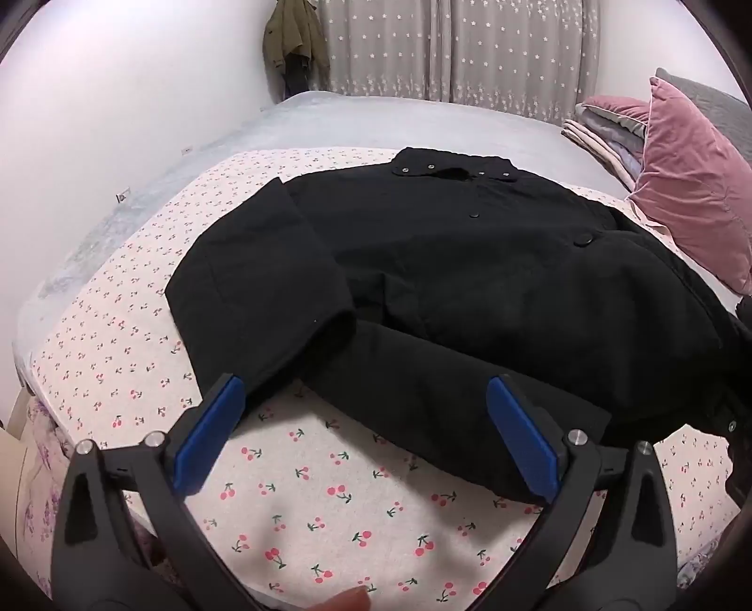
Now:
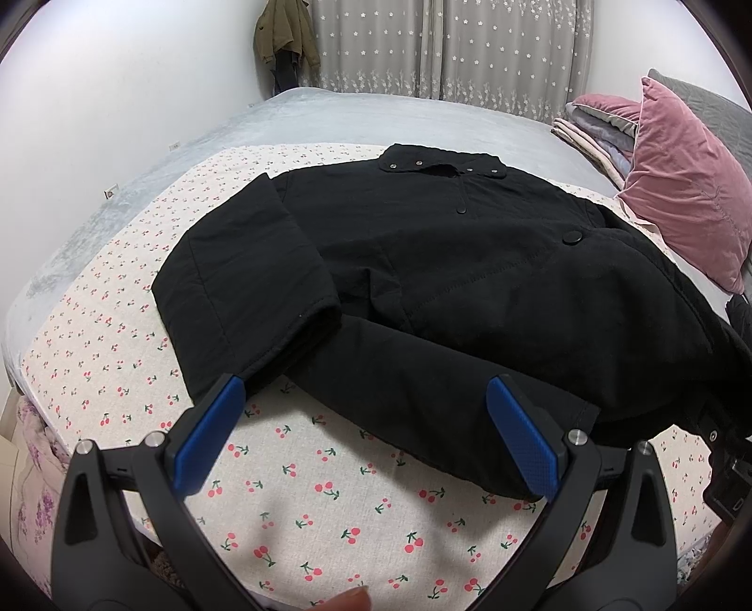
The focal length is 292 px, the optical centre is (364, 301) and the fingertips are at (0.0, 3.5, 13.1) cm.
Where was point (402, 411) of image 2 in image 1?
[415, 415]
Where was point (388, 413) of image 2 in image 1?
[401, 418]
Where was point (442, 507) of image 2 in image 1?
[453, 511]
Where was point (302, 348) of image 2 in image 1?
[319, 353]
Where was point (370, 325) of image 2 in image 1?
[384, 330]
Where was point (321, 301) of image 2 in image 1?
[336, 307]
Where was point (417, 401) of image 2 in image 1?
[434, 407]
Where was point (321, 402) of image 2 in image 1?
[335, 406]
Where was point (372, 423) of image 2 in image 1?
[386, 427]
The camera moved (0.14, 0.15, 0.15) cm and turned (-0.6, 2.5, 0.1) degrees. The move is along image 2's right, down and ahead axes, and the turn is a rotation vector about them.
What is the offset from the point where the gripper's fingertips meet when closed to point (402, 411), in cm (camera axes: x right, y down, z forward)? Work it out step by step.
In image 1: (415, 415)
Lens distortion: small
With the camera's turn undone = (415, 415) rotated by (0.6, -2.5, -0.1) degrees = (402, 411)
Parallax in x = 402 - 402 = 0 px, too small to triangulate
Depth by eye ≈ 15.4 cm
Right of the camera ≈ 2.1 cm
Down from the camera ≈ 6.2 cm
Offset = (right, down, depth) - fingertips = (2.1, 6.2, 15.4) - (0.0, 3.5, 13.1) = (2.1, 2.7, 2.3) cm
Would the fingertips close on that exact spot? no
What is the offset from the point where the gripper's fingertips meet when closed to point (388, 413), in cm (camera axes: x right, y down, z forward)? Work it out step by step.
In image 1: (401, 418)
Lens distortion: small
With the camera's turn undone = (401, 418) rotated by (0.6, -2.5, -0.1) degrees = (388, 414)
Parallax in y = 414 - 413 = 1 px, too small to triangulate
Depth by eye ≈ 15.9 cm
Right of the camera ≈ 1.4 cm
Down from the camera ≈ 6.5 cm
Offset = (right, down, depth) - fingertips = (1.4, 6.5, 15.9) - (0.0, 3.5, 13.1) = (1.4, 3.0, 2.8) cm
Would the fingertips close on that exact spot? no
